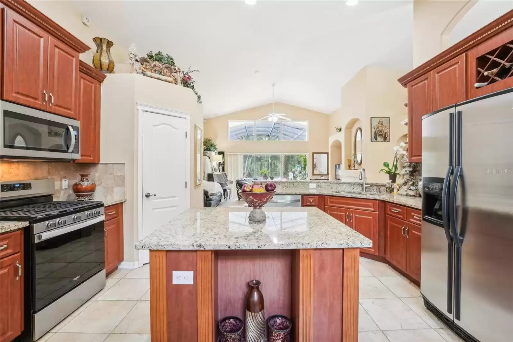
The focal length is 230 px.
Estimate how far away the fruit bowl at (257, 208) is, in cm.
163.0
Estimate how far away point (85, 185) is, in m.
2.766
